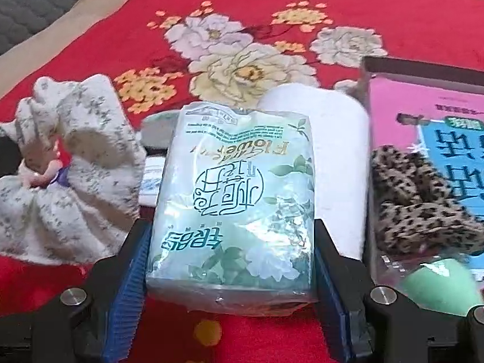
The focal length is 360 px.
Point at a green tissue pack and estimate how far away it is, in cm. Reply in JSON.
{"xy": [238, 202], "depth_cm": 11.3}
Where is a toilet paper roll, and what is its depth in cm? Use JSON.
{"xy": [330, 156], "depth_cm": 20.3}
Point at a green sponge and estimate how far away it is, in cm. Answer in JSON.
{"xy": [445, 285], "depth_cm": 15.3}
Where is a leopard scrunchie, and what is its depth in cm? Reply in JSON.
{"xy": [416, 207], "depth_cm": 19.9}
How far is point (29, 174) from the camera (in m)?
0.16
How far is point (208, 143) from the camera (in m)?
0.13
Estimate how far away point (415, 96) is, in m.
0.35
